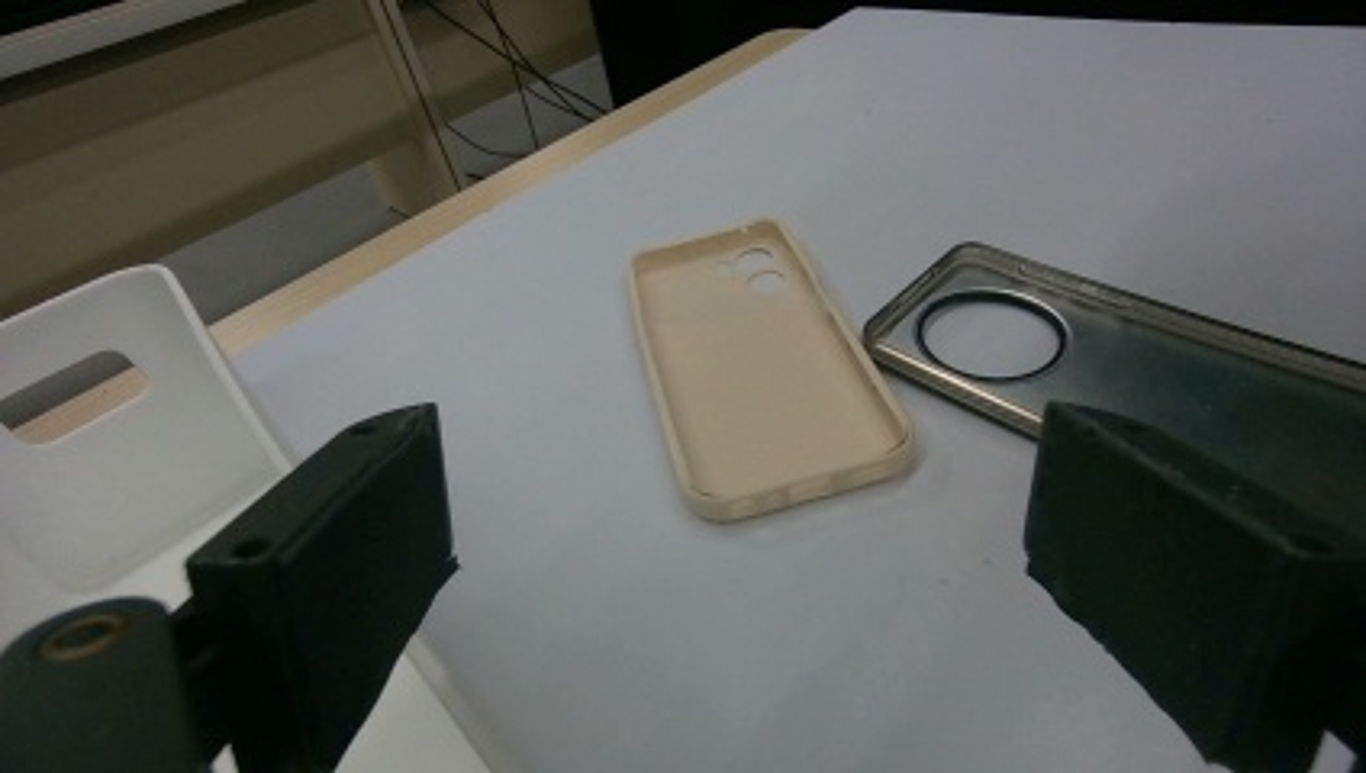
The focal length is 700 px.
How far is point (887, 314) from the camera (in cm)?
29.3
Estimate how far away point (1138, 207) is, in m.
0.32
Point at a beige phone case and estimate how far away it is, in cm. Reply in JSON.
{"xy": [784, 423], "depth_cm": 26.0}
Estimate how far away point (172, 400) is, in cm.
25.1
